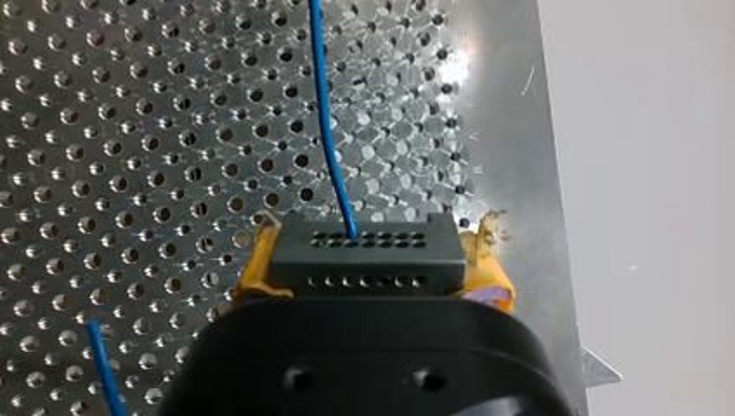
In camera coordinates, the point at (730, 77) has a depth of 13.2 inches.
In camera coordinates, the point at (583, 68) has a depth of 12.7 inches.
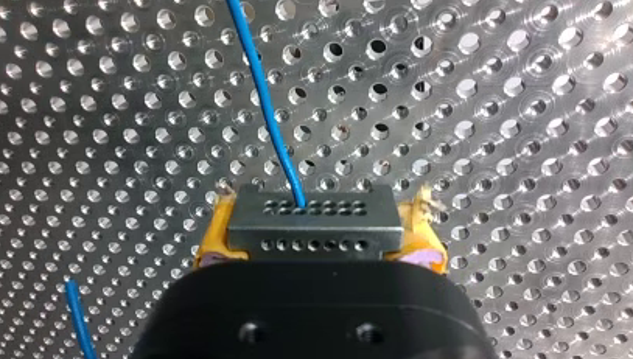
In camera coordinates, the point at (293, 258) has a depth of 4.7 inches.
In camera coordinates, the point at (198, 14) has a depth of 8.8 inches.
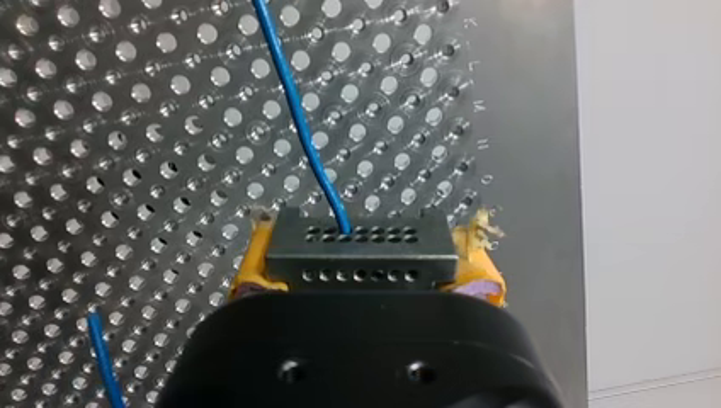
In camera coordinates, the point at (675, 114) has a depth of 23.4 inches.
In camera coordinates, the point at (136, 36) has a depth of 9.5 inches.
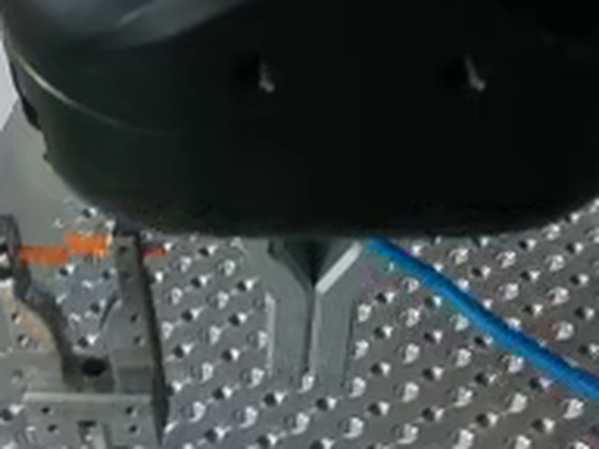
In camera coordinates, the point at (226, 288) has a depth of 16.0 inches.
In camera coordinates, the point at (201, 441) has a depth of 13.7 inches.
